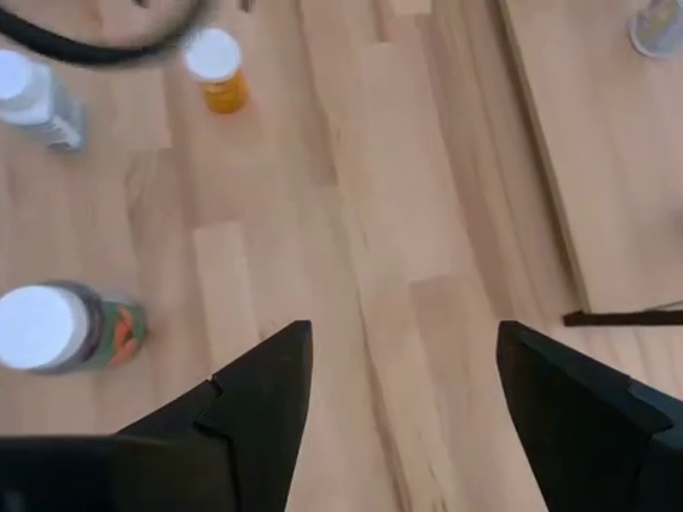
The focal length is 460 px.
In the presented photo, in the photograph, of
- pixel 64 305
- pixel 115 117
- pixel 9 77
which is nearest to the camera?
pixel 64 305

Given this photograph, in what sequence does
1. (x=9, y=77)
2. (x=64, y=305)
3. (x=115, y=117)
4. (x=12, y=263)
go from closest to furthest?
(x=64, y=305) → (x=9, y=77) → (x=12, y=263) → (x=115, y=117)

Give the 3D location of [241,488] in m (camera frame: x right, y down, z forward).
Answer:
(-0.013, 0.031, 0.062)

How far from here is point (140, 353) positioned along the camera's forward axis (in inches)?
15.47

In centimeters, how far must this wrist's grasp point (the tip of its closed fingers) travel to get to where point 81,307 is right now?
26.2

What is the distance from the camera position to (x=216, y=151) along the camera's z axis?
0.428m

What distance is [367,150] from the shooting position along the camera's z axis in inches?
17.31

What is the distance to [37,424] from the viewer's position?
0.377 metres

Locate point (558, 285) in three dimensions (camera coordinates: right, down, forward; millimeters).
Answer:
(208, 28, 431)

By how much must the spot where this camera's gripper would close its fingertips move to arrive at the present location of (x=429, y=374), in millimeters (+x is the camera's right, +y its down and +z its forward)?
(62, 87, 299)

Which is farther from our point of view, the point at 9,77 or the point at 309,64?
the point at 309,64

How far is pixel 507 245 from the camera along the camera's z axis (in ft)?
1.423

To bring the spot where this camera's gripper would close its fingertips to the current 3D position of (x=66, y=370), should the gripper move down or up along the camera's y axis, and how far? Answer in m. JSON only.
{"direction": "down", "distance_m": 0.054}

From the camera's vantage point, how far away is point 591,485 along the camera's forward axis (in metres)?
0.068

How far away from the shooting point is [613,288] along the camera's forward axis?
1.271 feet

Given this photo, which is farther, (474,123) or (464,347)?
(474,123)

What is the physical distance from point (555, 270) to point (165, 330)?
35.9 cm

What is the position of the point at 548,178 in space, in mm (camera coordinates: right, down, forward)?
(189, -71, 410)

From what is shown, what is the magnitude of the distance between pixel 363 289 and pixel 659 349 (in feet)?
0.963

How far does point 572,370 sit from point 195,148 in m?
0.408

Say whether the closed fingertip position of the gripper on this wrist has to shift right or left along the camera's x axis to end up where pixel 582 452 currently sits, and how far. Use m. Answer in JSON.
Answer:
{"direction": "right", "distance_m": 0.022}

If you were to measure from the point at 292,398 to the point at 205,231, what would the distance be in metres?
0.350

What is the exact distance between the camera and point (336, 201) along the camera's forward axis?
42.8 centimetres

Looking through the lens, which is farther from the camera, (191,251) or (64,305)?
(191,251)

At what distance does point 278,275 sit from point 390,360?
0.410 feet

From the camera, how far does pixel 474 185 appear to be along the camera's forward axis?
1.448 feet

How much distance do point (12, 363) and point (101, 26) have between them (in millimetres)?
324
